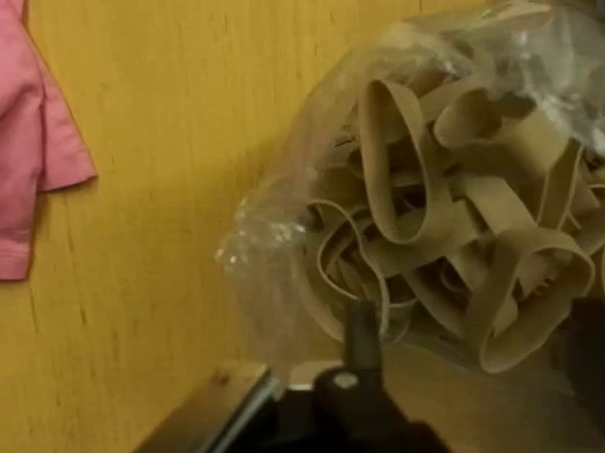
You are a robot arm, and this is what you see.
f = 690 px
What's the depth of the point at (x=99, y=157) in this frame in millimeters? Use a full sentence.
Measured from the camera, the point at (x=99, y=157) is 403 millimeters away.
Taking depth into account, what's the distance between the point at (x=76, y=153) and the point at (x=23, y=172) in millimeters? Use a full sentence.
The distance separating the point at (x=76, y=153) and the point at (x=23, y=172) is roughly 29 millimeters.
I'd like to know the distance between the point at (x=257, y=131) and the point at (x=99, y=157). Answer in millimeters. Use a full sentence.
Taking depth into account, the point at (x=257, y=131) and the point at (x=99, y=157) are 91 millimeters apart.
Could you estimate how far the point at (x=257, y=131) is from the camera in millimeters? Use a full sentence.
In camera coordinates, the point at (x=257, y=131) has a depth of 386 millimeters.
